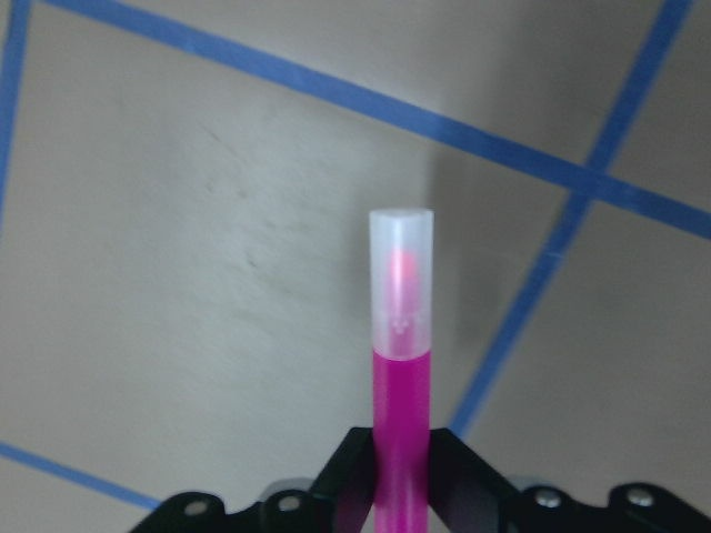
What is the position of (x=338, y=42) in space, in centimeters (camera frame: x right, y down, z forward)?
(-0.8, -9.0, 20.4)

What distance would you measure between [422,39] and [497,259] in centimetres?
9.6

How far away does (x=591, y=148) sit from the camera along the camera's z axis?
0.680 feet

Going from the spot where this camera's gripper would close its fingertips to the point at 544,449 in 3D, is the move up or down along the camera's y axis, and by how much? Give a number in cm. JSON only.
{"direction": "down", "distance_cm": 3.1}

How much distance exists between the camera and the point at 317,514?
0.108 metres

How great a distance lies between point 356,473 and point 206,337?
14.4 cm

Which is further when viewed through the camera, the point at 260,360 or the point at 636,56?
the point at 260,360

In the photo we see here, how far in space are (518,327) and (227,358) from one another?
0.140 meters

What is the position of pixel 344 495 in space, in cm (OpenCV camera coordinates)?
(-0.3, 5.1, 11.6)

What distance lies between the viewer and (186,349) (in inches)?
10.02

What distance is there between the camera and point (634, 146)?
0.675 ft

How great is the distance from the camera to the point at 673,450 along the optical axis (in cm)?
24.7

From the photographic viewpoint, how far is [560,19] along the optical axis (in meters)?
0.194

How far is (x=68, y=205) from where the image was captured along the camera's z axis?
0.775ft

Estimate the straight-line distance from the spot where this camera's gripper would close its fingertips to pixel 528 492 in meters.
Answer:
0.054

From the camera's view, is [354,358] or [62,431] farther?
[62,431]

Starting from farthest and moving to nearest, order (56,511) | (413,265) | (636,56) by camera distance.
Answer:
(56,511) → (636,56) → (413,265)

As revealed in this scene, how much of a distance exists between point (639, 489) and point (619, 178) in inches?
5.57

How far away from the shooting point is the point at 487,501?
0.113 metres

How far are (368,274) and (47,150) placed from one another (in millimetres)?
154

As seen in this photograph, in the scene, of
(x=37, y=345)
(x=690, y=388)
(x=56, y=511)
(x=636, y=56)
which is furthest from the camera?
(x=56, y=511)

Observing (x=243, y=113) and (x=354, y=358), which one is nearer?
(x=243, y=113)

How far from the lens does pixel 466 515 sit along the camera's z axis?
0.106 m

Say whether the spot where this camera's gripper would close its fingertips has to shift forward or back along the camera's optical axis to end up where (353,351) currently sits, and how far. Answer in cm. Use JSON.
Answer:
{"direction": "forward", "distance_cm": 8.6}

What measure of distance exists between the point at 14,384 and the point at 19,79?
0.156 meters

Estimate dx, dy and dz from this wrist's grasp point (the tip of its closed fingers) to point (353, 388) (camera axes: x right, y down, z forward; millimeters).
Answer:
(-15, 1, 93)

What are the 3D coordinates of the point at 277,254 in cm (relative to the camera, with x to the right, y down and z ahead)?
(-3.7, -0.6, 23.5)
